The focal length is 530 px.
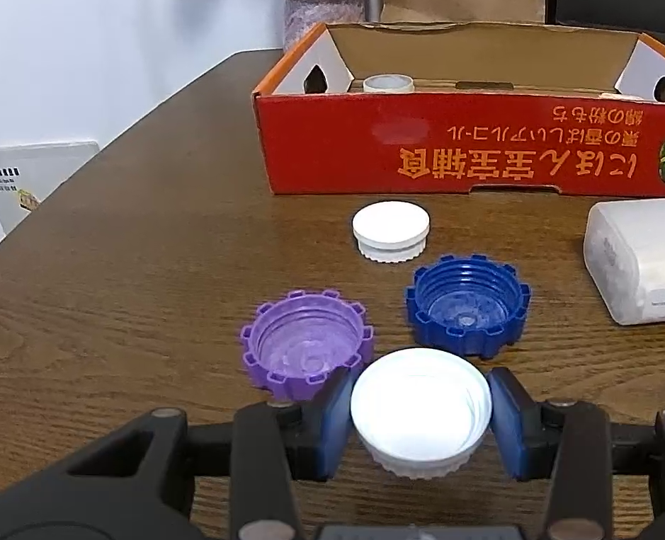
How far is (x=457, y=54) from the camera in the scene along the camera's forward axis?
473mm

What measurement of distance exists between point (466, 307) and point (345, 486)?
0.316 feet

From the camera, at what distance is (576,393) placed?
0.194m

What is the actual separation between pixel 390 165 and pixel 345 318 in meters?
0.134

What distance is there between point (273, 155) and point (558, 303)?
19.3 cm

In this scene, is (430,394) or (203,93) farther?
(203,93)

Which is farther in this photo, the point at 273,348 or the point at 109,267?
the point at 109,267

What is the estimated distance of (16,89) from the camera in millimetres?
887

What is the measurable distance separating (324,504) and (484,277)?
123 mm

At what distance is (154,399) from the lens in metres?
0.218

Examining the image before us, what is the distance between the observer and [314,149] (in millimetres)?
320

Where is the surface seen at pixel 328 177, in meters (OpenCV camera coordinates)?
(-0.003, -0.058, 0.331)

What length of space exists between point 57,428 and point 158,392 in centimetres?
5.3

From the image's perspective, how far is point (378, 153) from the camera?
0.314m

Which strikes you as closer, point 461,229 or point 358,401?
point 358,401

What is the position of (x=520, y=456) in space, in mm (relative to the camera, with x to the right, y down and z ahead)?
(37, 39, 98)

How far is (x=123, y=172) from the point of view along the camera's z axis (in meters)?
0.410

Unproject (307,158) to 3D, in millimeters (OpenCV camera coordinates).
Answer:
(-17, -69, 324)

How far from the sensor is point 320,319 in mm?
221

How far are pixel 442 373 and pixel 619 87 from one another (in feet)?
1.488

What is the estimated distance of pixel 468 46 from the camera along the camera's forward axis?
18.35 inches

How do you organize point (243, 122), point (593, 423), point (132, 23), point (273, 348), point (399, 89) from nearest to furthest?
point (593, 423) → point (273, 348) → point (399, 89) → point (243, 122) → point (132, 23)

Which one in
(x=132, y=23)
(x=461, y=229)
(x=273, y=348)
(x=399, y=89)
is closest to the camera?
(x=273, y=348)
